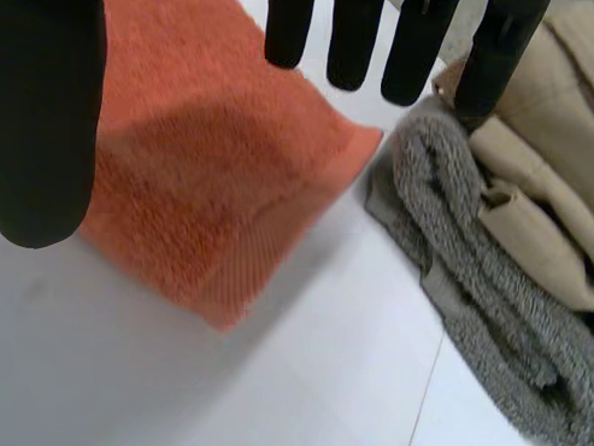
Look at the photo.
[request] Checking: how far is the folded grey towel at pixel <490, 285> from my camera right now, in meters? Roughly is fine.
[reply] approx. 0.24 meters
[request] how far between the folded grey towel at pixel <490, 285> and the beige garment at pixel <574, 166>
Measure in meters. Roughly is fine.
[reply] approx. 0.07 meters
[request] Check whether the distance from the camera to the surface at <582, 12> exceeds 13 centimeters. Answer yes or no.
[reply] yes
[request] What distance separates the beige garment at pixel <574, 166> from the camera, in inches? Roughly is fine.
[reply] approx. 8 inches
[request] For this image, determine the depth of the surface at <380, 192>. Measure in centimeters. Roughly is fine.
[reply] approx. 26 centimeters
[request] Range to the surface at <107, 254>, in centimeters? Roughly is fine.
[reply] approx. 15 centimeters
